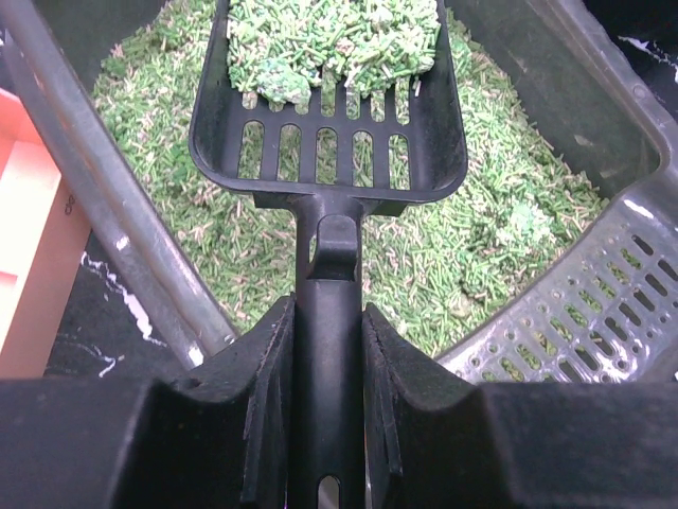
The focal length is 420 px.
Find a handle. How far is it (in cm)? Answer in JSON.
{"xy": [328, 416], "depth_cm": 11.1}
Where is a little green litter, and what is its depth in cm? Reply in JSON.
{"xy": [443, 264], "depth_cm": 23.5}
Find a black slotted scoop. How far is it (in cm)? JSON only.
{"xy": [325, 444], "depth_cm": 10.8}
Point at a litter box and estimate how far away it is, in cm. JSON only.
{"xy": [594, 322], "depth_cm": 18.4}
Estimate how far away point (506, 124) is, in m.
0.258
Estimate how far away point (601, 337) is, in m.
0.182
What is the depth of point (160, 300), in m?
0.167
